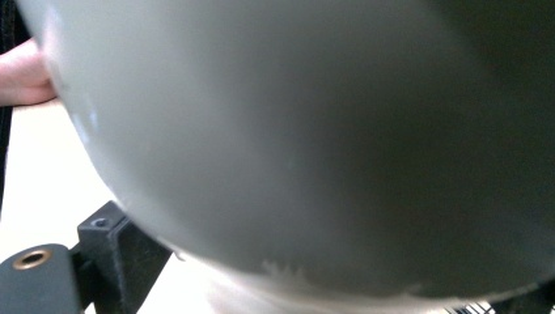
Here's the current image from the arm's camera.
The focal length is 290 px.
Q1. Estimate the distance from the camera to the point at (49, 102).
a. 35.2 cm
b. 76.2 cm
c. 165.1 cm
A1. a.

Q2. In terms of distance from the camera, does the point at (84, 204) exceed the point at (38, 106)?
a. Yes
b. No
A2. b.

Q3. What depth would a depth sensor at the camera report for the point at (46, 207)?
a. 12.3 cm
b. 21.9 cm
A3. b.

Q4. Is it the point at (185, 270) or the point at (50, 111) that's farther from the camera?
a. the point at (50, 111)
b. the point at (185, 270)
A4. a.

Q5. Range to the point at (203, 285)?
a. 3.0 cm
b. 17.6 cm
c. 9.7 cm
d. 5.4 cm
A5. b.

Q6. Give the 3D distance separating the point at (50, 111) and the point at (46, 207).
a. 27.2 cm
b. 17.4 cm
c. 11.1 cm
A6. b.

